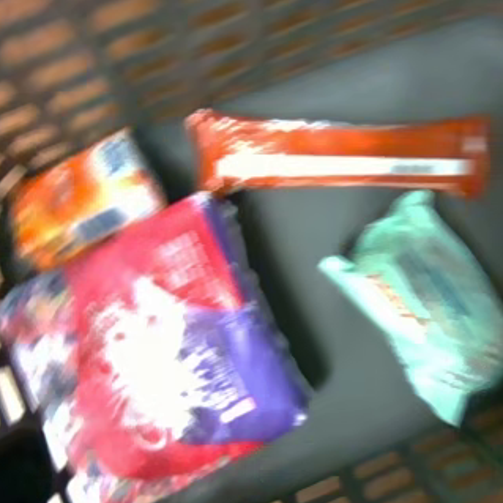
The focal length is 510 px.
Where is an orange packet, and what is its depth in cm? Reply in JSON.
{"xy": [93, 194], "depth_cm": 26.8}
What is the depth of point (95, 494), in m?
0.252
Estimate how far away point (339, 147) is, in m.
0.287
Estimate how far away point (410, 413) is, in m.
0.299
